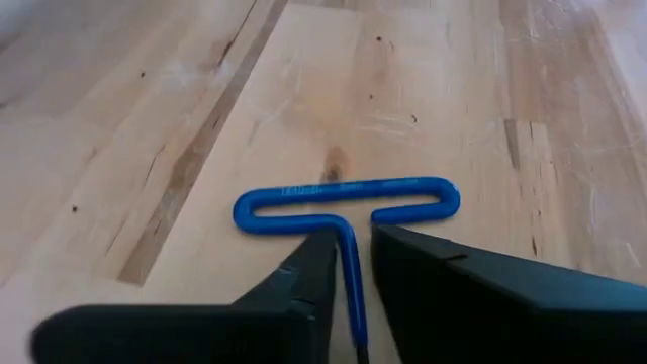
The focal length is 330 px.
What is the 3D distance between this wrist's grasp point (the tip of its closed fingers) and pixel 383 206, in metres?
0.018

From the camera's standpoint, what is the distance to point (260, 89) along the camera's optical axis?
146 millimetres

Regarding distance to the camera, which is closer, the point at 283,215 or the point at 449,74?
the point at 283,215

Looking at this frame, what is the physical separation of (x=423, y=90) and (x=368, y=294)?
94 mm

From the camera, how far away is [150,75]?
15.0 cm

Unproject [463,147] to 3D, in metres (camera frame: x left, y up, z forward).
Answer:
(-0.056, 0.016, 0.133)

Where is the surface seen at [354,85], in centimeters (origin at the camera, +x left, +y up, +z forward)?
(-1.3, 4.5, 14.8)

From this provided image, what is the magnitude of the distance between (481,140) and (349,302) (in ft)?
0.281

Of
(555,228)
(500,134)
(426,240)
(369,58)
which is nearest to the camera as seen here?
(426,240)

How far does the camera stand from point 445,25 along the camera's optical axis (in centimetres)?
17.1

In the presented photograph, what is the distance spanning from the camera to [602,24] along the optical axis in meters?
0.173

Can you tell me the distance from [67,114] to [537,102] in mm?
205

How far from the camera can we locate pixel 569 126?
139 mm

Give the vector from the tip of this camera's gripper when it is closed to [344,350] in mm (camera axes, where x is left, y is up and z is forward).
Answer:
(5, -29, -14)

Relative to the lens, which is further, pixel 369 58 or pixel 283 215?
pixel 369 58

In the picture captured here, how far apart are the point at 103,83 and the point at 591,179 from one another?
0.210 meters

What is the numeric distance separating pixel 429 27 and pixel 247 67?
3.78 inches

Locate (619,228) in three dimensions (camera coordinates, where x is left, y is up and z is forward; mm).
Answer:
(-105, -15, 116)

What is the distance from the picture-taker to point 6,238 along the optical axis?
110mm

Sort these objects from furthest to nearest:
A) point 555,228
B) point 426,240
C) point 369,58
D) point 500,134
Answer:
point 369,58
point 500,134
point 555,228
point 426,240

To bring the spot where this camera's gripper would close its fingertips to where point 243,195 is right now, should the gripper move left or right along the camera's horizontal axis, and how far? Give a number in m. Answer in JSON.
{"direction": "left", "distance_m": 0.040}

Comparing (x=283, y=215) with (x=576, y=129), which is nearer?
(x=283, y=215)

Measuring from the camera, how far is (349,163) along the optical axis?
12.8 cm

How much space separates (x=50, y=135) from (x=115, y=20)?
7.6cm

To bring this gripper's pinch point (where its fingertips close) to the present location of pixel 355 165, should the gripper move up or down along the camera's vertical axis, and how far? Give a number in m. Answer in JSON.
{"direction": "up", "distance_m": 0.027}

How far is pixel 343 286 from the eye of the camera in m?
0.104

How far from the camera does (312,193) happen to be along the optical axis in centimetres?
11.8
